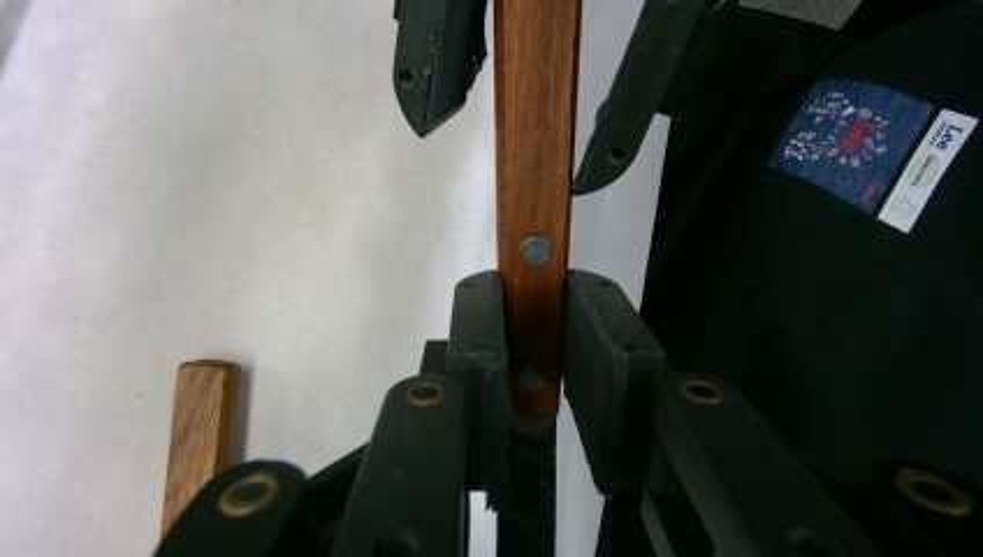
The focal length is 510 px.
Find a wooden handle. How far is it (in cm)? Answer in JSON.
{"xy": [207, 393], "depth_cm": 14.1}
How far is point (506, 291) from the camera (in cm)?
9.0
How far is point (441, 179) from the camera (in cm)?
16.5
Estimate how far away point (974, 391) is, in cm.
16.4
